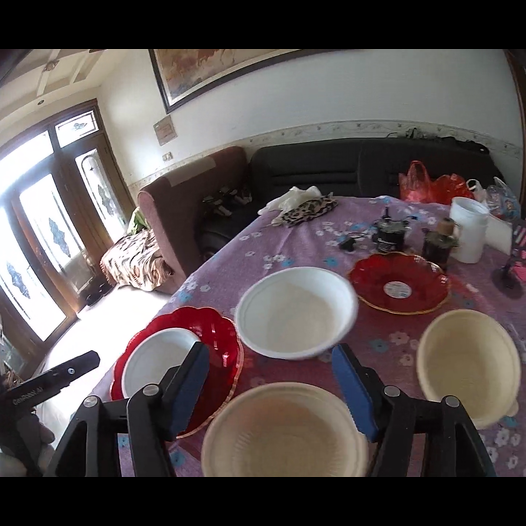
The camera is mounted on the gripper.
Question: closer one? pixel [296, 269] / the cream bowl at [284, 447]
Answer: cream bowl at [284, 447]

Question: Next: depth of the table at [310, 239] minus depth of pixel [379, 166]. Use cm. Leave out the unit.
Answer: -66.3

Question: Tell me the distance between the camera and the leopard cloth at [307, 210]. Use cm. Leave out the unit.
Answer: 57.6

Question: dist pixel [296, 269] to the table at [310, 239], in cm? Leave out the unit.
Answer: 18.4

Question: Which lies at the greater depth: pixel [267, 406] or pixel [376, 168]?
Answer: pixel [376, 168]

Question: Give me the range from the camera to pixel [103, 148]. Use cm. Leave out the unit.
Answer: 231.4

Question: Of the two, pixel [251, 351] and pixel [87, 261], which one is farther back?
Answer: pixel [87, 261]

